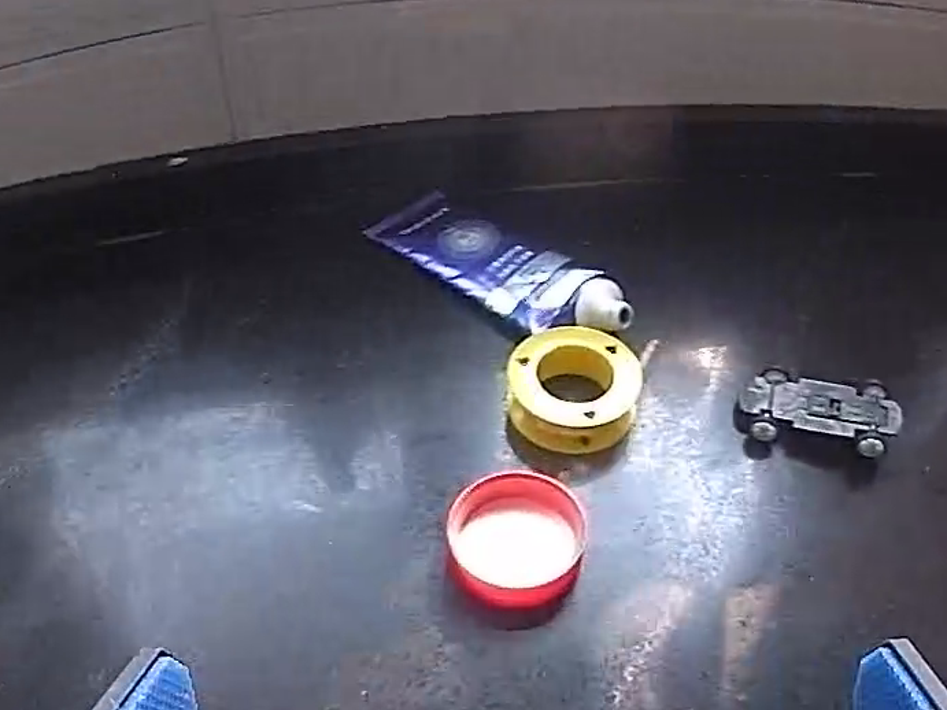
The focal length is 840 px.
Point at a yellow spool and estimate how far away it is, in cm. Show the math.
Pixel: (554, 422)
Edges: (507, 390), (640, 390)
Size in pixels = 640 - 507 = 133 px
Real size ≈ 5.5 cm
Depth = focal length · real size / size in pixels = 840 · 5.5 / 133 = 34.7 cm
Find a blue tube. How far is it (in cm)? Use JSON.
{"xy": [531, 285], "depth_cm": 39.5}
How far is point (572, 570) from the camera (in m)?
0.299
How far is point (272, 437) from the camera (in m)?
0.349
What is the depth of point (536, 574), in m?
0.305
